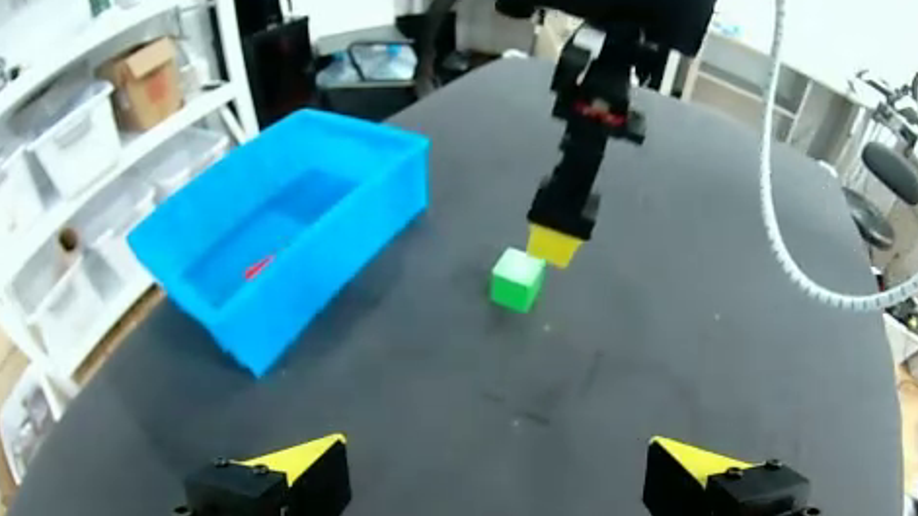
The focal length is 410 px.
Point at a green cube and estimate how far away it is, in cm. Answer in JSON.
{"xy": [515, 273], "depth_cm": 28.7}
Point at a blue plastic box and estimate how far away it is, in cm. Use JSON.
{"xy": [252, 248], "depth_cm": 32.4}
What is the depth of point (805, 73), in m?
1.692
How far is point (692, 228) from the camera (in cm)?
39.0
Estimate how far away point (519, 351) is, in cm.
27.9
